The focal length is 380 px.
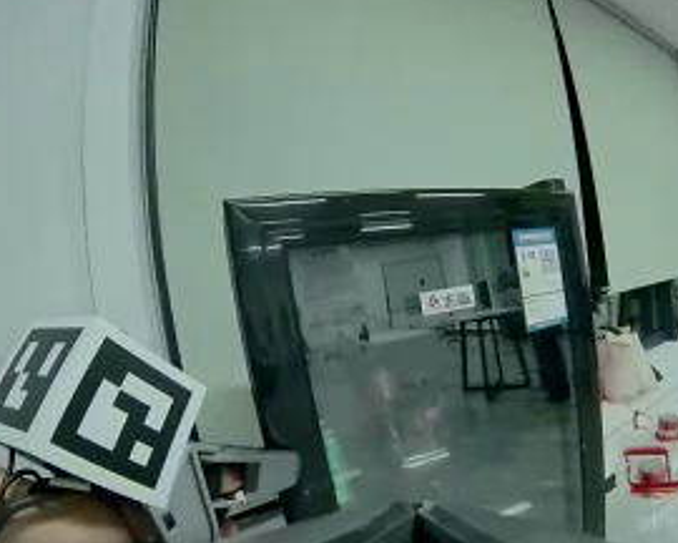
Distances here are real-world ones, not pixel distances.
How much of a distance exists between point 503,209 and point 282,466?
0.32 m

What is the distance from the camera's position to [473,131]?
134.1cm

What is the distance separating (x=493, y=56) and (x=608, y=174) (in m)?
0.87

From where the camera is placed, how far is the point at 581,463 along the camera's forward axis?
0.38m

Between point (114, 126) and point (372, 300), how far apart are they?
2.415ft

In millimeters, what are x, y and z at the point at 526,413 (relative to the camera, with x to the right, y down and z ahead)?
(204, 158, 367)

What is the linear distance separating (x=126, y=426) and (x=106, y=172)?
2.466 feet

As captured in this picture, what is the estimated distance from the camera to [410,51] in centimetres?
127.1

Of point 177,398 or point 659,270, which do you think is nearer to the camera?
point 177,398

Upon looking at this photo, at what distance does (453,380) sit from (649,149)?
249.4 cm

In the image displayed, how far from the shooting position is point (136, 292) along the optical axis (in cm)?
73.6

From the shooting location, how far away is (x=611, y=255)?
1568 mm

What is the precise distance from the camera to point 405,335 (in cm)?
33.6

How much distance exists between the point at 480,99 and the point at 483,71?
0.458ft

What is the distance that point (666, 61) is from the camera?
2153mm

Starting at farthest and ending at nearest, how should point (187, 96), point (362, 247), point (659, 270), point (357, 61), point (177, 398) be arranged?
1. point (659, 270)
2. point (357, 61)
3. point (187, 96)
4. point (362, 247)
5. point (177, 398)

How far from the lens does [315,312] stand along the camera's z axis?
1.036ft

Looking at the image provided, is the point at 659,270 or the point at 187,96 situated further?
the point at 659,270

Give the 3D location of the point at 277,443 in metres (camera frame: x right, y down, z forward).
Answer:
(-0.054, 0.140, 0.298)

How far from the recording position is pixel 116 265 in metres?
0.73

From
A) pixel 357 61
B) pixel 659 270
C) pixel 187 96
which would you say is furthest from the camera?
pixel 659 270

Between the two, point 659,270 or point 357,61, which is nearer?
point 357,61

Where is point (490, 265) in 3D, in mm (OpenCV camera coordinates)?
(152, -8, 361)
